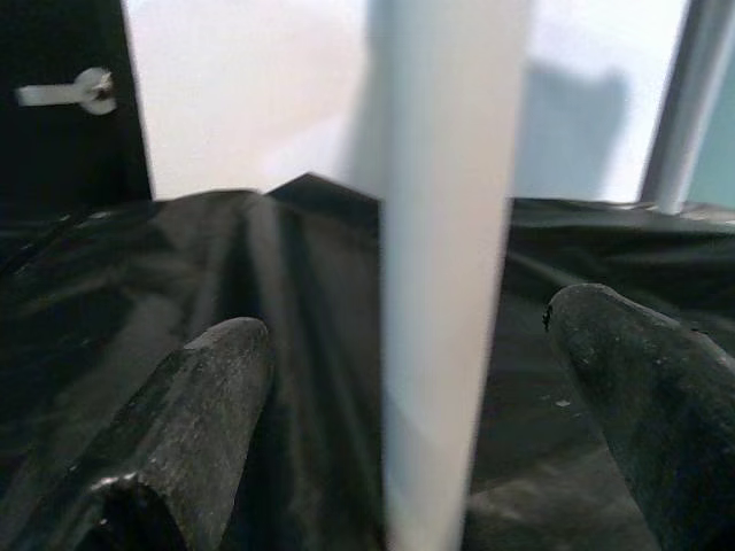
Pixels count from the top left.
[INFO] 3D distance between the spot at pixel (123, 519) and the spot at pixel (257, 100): 602 mm.
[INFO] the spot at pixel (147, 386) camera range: 70 mm.
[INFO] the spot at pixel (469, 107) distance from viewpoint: 89 mm.
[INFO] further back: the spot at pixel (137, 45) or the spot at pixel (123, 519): The spot at pixel (137, 45).
